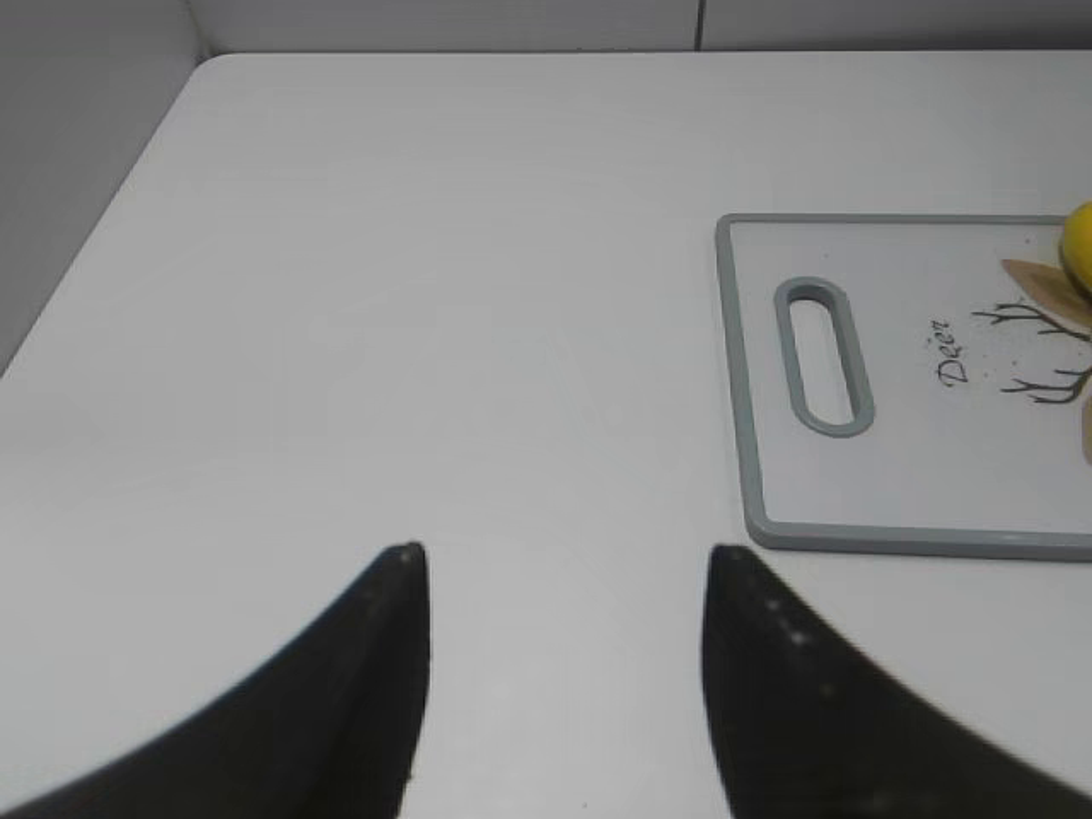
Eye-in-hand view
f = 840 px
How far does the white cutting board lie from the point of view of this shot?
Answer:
39.6 centimeters
